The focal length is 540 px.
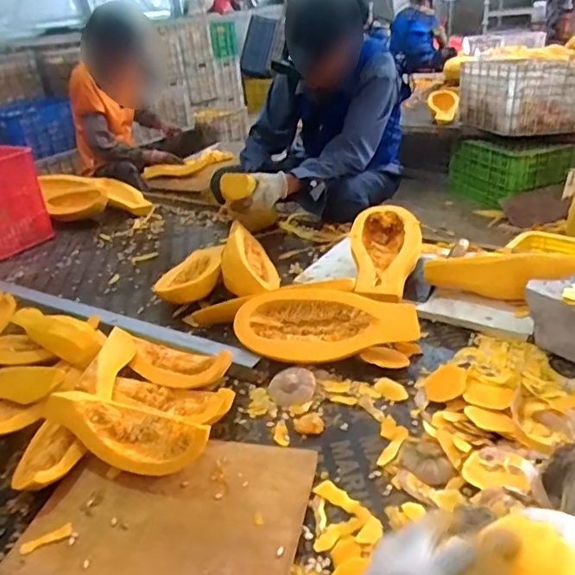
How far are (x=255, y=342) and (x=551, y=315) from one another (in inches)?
21.11

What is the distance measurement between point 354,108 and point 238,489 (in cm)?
113.5

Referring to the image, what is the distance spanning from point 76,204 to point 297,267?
3.043ft

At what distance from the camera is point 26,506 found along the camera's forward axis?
2.640ft

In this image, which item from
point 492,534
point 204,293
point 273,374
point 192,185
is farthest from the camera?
point 192,185

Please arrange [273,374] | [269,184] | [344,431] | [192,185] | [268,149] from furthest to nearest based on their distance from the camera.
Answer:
1. [192,185]
2. [268,149]
3. [269,184]
4. [273,374]
5. [344,431]

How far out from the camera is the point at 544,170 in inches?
94.86

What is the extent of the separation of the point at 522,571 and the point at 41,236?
5.570 feet

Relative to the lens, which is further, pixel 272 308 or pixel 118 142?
pixel 118 142

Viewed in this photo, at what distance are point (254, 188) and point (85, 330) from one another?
1.797ft

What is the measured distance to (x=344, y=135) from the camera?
150.7cm

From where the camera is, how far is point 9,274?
155.6cm

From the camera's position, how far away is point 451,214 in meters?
2.362

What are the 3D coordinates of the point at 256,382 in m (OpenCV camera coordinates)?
(-0.057, 0.178, 0.999)

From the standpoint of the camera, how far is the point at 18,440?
35.74 inches

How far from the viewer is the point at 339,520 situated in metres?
0.723

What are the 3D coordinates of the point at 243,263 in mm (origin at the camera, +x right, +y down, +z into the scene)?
(-98, -53, 1202)

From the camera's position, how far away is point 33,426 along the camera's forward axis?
905 mm

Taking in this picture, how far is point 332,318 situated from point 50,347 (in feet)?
1.782

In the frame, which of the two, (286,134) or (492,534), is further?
(286,134)

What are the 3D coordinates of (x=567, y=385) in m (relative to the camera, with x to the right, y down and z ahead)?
(0.458, 0.160, 0.876)

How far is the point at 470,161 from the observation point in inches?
99.01
